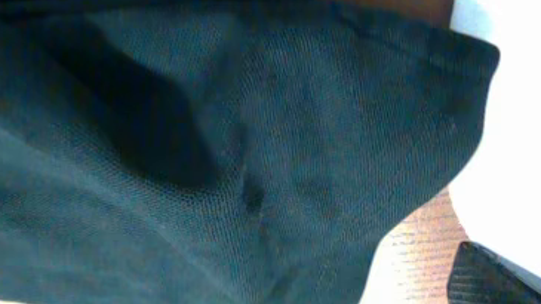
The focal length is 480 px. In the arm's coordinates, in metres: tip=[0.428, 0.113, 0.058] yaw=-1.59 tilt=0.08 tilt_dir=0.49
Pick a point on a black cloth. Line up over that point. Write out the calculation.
Black cloth: pixel (175, 128)
Where the gripper would land: (216, 205)
Offset right in the image ≈ -0.010 m
Offset up in the image ≈ 0.017 m
Image right, in the arm's axes = (cos(yaw), sin(yaw)) = (cos(-1.59), sin(-1.59)) = (-0.019, -1.000)
Image up, in the arm's axes = (-sin(yaw), cos(yaw)) = (1.000, -0.019)
Move = offset right × image right + offset up × image up = -0.010 × (-0.019, -1.000) + 0.017 × (1.000, -0.019) = (0.017, 0.010) m
New position = tip + move = (0.428, 0.113) + (0.017, 0.010) = (0.445, 0.123) m
Length of the move = √(0.017² + 0.010²) = 0.01972 m
Lined up before moving (within 0.02 m)? 0.01972 < 0.02, so yes
